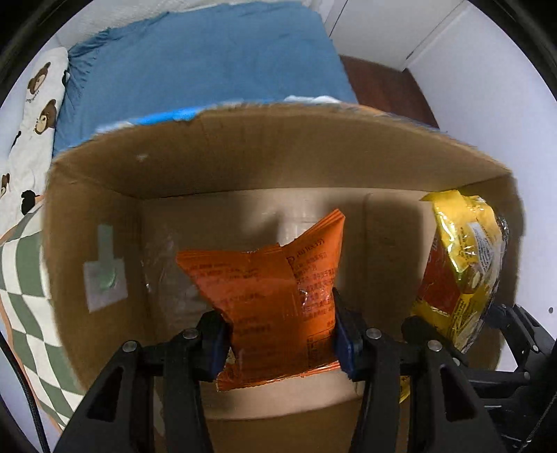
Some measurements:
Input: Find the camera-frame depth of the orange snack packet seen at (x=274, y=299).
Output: ~0.082 m
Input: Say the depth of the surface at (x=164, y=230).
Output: ~0.155 m
